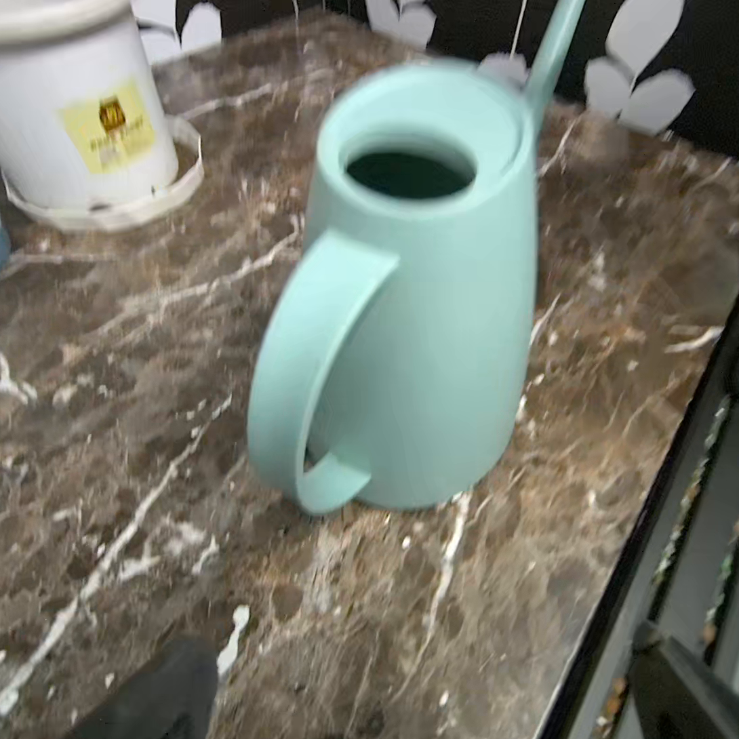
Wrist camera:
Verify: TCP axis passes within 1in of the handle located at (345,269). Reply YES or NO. NO
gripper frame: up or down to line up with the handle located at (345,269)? up
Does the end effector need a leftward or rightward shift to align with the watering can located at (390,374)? left
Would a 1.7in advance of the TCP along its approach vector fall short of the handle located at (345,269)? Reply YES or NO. YES
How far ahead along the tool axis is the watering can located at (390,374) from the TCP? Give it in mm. approximately 110mm
